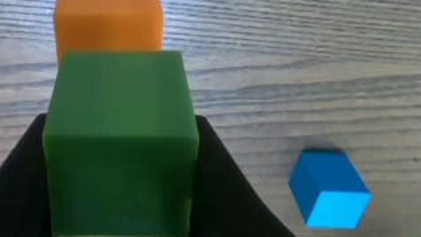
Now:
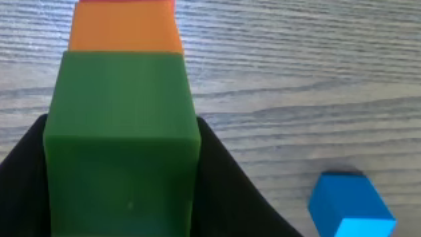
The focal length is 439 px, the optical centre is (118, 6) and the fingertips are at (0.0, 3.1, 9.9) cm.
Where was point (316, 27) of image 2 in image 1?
[296, 6]
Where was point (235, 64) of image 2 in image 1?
[219, 42]
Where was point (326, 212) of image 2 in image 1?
[306, 187]
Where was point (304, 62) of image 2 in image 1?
[285, 40]
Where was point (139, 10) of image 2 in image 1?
out of view
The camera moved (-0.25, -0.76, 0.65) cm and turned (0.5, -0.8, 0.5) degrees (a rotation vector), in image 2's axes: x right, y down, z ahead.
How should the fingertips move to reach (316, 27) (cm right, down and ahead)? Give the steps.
Match in image 1: (296, 6)
Lens distortion: small
Corrected for the turn = (296, 6) rotated by (-0.5, 0.8, -0.5) degrees = (303, 8)
Shift in y = 8 - 27 = -19 px
Pixels from centre = 8 - 6 = 2 px
Depth = (focal length * move down - pixels from centre * move ahead) / shift = (439 * (-0.76) - 2 * 0.65) / (-19) = (-333.64 - 1.3) / (-19) = -334.94 / (-19) = 17.6 cm
Right of the camera = (x - centre x) * depth / focal length = (316 - 118) * 17.6 / 439 = 7.9 cm
Down from the camera = (y - centre y) * depth / focal length = (27 - 6) * 17.6 / 439 = 0.8 cm
From the fingertips = (right, down, depth) - fingertips = (7.9, 0.8, 17.6) - (0.0, 3.1, 9.9) = (7.9, -2.3, 7.7) cm
Would closing now pinch that exact spot? no
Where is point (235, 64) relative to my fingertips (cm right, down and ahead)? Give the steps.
Match in image 1: (219, 42)
Lens distortion: small
Corrected for the turn = (219, 42) rotated by (-0.5, 0.8, -0.5) degrees = (226, 45)
Shift in y = 45 - 64 = -19 px
Pixels from centre = 45 - 6 = 39 px
Depth = (focal length * move down - pixels from centre * move ahead) / shift = (439 * (-0.76) - 39 * 0.65) / (-19) = (-333.64 - 25.35) / (-19) = -358.99 / (-19) = 18.9 cm
Right of the camera = (x - centre x) * depth / focal length = (235 - 118) * 18.9 / 439 = 5.0 cm
Down from the camera = (y - centre y) * depth / focal length = (64 - 6) * 18.9 / 439 = 2.5 cm
From the fingertips = (right, down, depth) - fingertips = (5.0, 2.5, 18.9) - (0.0, 3.1, 9.9) = (5.0, -0.6, 9.0) cm
Would closing now pinch that exact spot? no
